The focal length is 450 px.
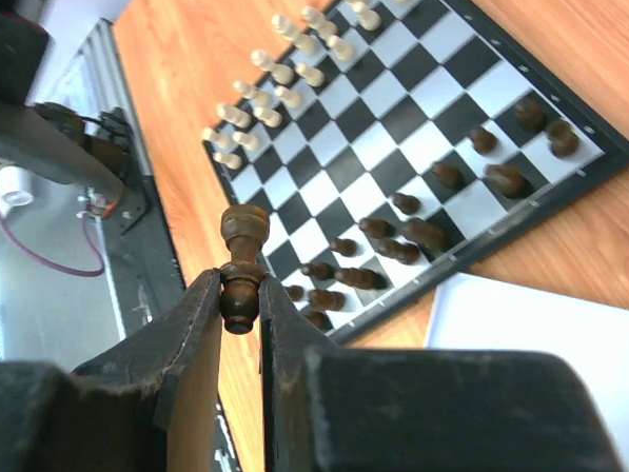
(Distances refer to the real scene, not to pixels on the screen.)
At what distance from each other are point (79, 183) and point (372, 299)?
251mm

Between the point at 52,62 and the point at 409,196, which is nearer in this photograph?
the point at 409,196

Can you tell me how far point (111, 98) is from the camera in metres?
0.676

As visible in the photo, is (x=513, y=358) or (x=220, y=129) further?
(x=220, y=129)

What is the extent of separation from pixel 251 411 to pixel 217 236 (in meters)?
0.186

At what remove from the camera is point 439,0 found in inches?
14.86

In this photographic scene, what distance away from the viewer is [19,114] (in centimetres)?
18.9

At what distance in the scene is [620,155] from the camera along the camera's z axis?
0.297 meters

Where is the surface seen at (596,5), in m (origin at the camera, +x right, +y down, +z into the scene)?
(0.192, -0.158, 0.331)

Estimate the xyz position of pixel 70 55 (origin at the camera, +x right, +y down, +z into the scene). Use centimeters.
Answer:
(-44.3, -32.9, 76.4)

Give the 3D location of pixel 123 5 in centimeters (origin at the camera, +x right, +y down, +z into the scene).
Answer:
(-32.6, -39.6, 73.2)

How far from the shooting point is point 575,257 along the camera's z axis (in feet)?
1.032

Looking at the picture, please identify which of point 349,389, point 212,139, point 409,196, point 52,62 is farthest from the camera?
point 52,62

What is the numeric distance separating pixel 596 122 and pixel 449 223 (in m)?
0.109

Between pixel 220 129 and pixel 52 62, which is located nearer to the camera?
pixel 220 129

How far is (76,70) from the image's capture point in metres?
0.758

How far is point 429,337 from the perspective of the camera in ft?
1.155

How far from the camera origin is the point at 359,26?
41.6cm

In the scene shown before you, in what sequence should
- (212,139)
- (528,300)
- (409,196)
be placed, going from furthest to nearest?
(212,139)
(409,196)
(528,300)

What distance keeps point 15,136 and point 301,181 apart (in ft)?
0.924

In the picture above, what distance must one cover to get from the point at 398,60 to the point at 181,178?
29.5 cm

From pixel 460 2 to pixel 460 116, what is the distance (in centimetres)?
9.6

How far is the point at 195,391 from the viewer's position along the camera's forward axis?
81 mm
